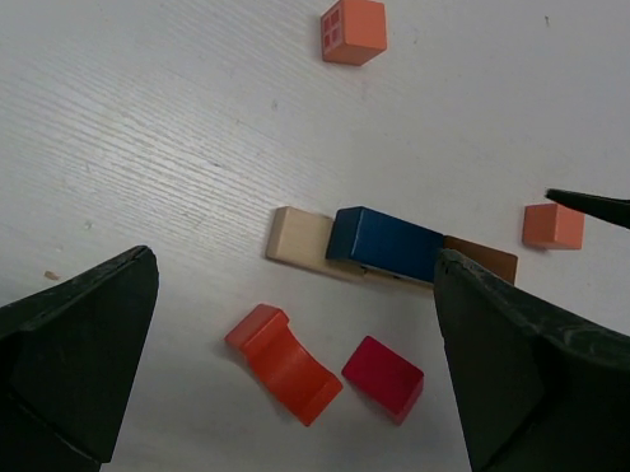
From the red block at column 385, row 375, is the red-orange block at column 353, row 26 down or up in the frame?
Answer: up
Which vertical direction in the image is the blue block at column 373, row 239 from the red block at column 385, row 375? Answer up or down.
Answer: up
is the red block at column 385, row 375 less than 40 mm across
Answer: Yep
